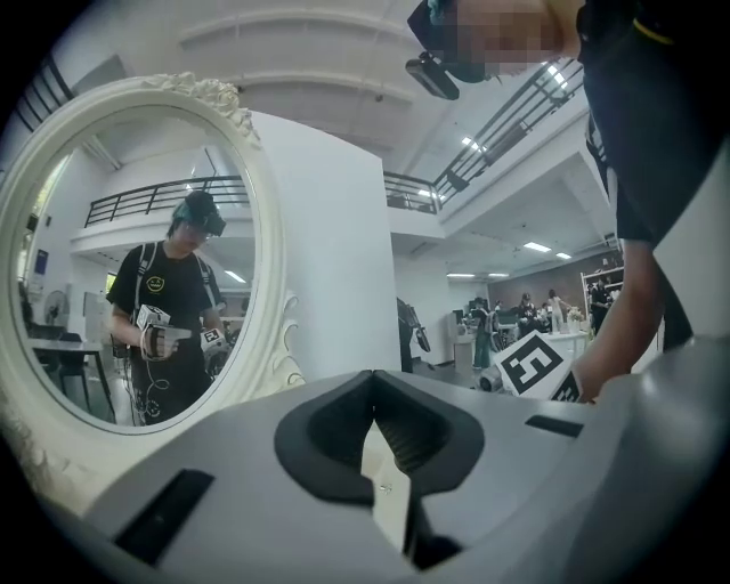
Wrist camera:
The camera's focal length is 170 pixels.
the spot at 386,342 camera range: 0.73 m
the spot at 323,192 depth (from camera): 0.71 m
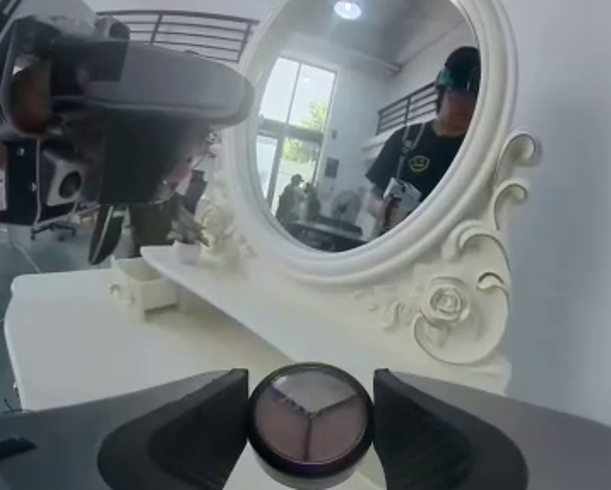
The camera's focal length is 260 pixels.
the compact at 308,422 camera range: 0.08 m
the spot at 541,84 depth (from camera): 0.23 m
